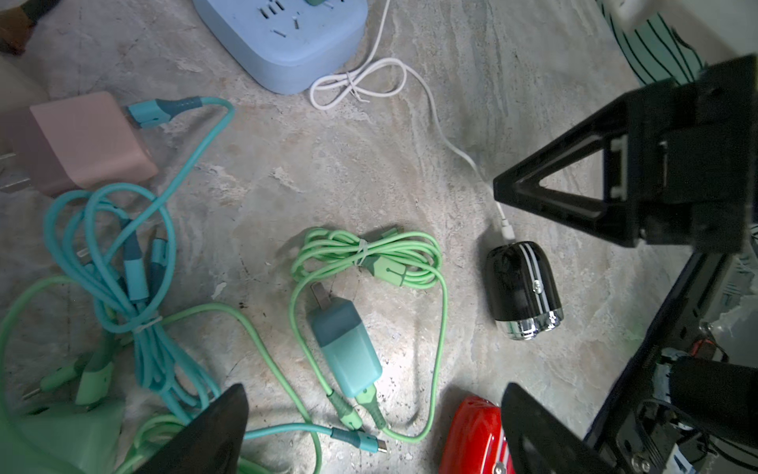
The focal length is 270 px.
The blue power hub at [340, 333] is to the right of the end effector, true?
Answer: No
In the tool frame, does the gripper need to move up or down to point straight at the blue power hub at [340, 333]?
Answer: Go down.
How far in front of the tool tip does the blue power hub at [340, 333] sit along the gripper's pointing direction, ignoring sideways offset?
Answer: Close to 47 millimetres.
